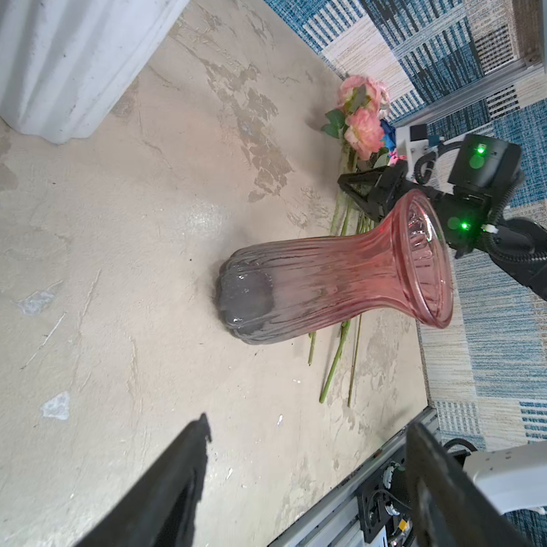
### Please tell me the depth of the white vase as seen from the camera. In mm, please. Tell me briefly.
Somewhere near 171 millimetres.

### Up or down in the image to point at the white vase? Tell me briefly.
Shift up.

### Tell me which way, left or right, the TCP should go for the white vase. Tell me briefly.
The answer is left.

